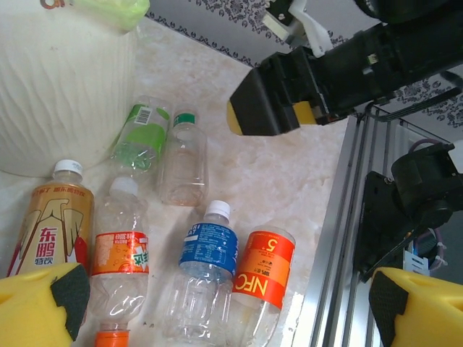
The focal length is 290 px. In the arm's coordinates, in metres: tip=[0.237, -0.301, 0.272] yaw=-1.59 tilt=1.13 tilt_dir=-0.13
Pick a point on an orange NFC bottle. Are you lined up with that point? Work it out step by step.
Orange NFC bottle: at (262, 274)
Where the gripper would land, going straight down: below the image
Offset right in the image ≈ 0.086 m
Offset up in the image ≈ 0.074 m
Image right, in the arm's axes = (cos(yaw), sin(yaw)) = (cos(-1.59), sin(-1.59)) = (-0.019, -1.000)
Image up, in the arm's axes = (-sin(yaw), cos(yaw)) = (1.000, -0.019)
Move = offset right * image right + offset up * image up = 0.086 * (-0.019, -1.000) + 0.074 * (1.000, -0.019) = (0.072, -0.087) m
Goal = tip + move = (0.237, -0.301) + (0.072, -0.087) = (0.309, -0.388) m
Distance to move = sqrt(0.072^2 + (-0.087)^2) = 0.113 m
Lined up (within 0.02 m)? 0.113 >= 0.02, so no
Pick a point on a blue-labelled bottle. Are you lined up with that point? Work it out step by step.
Blue-labelled bottle: at (197, 314)
Where the gripper would land, going straight down: below the image
Offset right in the image ≈ 0.020 m
Offset up in the image ≈ 0.032 m
Image right, in the arm's axes = (cos(yaw), sin(yaw)) = (cos(-1.59), sin(-1.59)) = (-0.019, -1.000)
Image up, in the arm's axes = (-sin(yaw), cos(yaw)) = (1.000, -0.019)
Move = offset right * image right + offset up * image up = 0.020 * (-0.019, -1.000) + 0.032 * (1.000, -0.019) = (0.032, -0.021) m
Goal = tip + move = (0.237, -0.301) + (0.032, -0.021) = (0.269, -0.322) m
Distance to move = sqrt(0.032^2 + (-0.021)^2) = 0.038 m
Lined up (within 0.02 m)? 0.038 >= 0.02, so no
